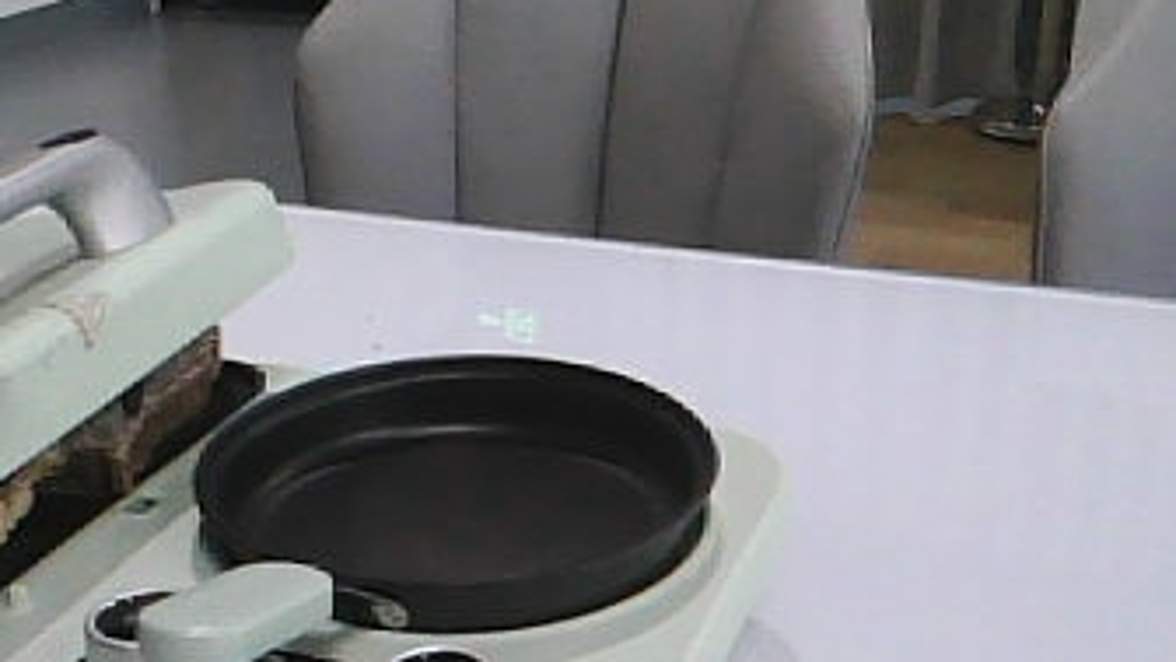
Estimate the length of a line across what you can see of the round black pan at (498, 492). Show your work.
True size ≈ 15.6 cm
Opposite edges: (197, 493), (705, 493)
Size in pixels = 705 − 197 = 508 px
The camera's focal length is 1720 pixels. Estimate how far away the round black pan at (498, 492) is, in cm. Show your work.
Distance from the camera = focal length × true size / size in pixels = 1720 × 15.6 / 508 = 52.8 cm
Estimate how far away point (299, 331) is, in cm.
86.0
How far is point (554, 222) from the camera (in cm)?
146.7
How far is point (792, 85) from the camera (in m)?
1.262
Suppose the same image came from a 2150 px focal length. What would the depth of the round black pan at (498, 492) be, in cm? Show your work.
Distance from the camera = focal length × true size / size in pixels = 2150 × 15.6 / 508 = 66.0 cm
